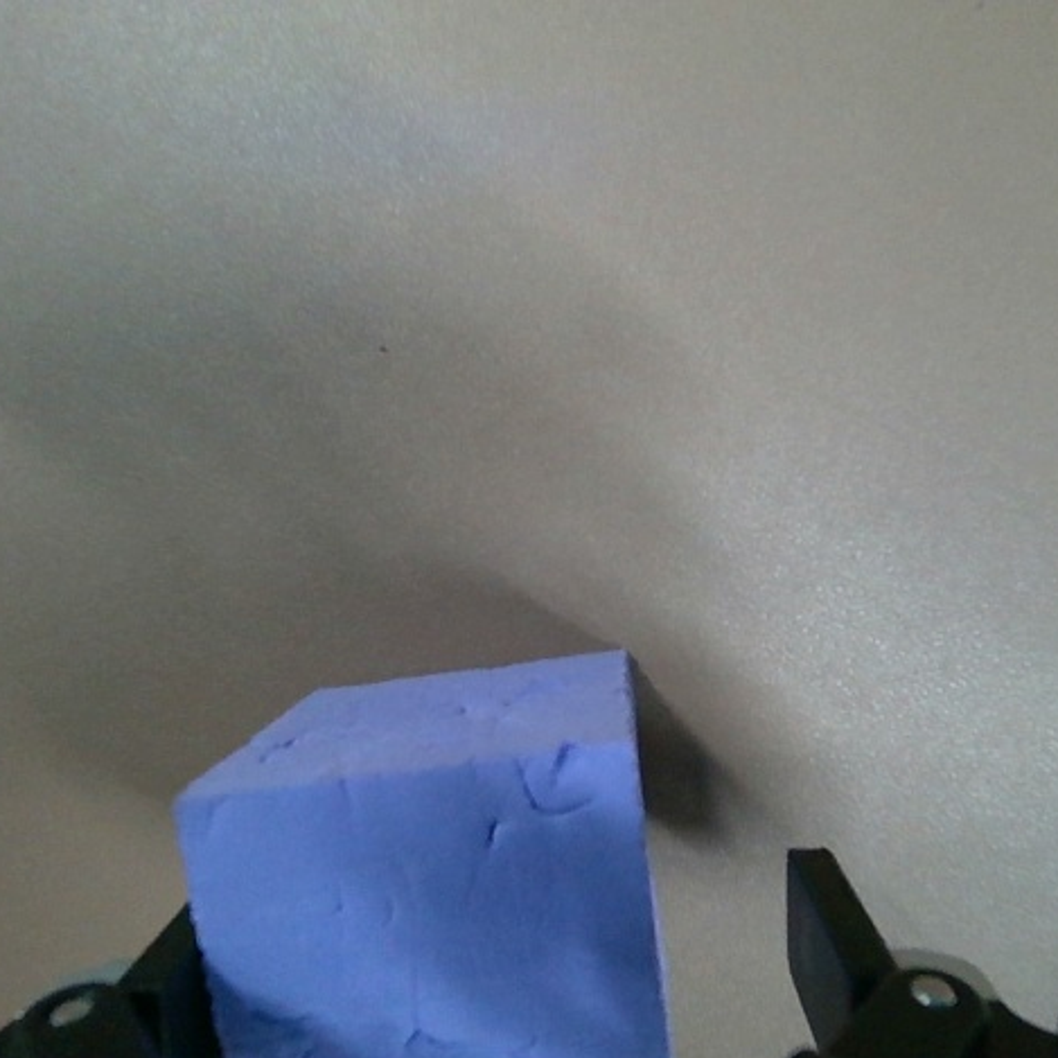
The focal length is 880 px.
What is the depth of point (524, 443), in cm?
16.5
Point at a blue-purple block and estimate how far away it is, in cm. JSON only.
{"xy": [420, 896], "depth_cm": 11.1}
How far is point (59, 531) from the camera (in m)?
0.168
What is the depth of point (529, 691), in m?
0.145
